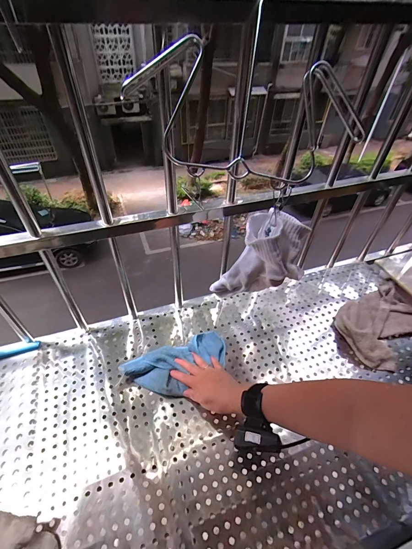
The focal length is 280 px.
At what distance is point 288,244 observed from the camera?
41.8 centimetres

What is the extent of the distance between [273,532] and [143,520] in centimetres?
19.8

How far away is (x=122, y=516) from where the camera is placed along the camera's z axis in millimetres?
430

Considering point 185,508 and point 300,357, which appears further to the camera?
point 300,357

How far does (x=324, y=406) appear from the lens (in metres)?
0.39

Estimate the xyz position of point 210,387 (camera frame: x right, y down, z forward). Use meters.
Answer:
(0.008, 0.211, 0.520)

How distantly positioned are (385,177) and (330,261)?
26.0 centimetres

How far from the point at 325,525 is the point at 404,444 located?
9.58 inches

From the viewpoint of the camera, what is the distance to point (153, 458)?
1.583ft

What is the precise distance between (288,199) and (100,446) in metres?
0.60

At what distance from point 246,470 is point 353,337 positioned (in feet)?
1.18

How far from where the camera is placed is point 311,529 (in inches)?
16.78

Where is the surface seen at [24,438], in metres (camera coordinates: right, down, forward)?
(-0.326, 0.294, 0.501)

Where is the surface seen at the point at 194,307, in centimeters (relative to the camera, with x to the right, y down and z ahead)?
(-3.0, 8.5, 71.2)

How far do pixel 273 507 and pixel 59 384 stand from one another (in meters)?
0.45

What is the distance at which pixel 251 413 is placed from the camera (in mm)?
448

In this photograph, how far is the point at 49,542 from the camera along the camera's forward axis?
404mm

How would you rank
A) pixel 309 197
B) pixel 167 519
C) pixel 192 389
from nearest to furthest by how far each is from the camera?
1. pixel 167 519
2. pixel 192 389
3. pixel 309 197

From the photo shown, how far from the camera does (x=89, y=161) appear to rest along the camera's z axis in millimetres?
409

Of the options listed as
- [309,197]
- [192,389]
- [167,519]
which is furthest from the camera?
[309,197]

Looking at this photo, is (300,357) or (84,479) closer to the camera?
(84,479)

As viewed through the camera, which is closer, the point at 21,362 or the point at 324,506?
the point at 324,506

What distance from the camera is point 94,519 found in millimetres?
427
